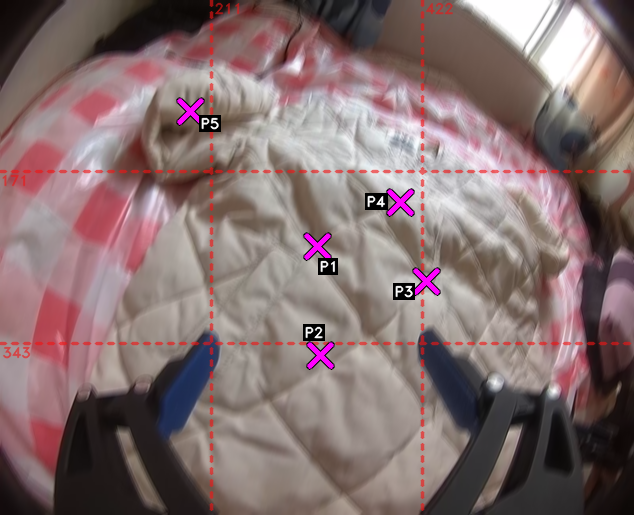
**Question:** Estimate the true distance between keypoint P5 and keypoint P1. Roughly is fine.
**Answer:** 20 cm

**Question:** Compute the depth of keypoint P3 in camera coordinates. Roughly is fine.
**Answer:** 21 cm

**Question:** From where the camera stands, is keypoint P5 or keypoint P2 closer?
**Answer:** keypoint P2

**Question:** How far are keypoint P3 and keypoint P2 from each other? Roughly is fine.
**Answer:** 12 cm

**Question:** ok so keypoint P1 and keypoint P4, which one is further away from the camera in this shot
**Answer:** keypoint P4

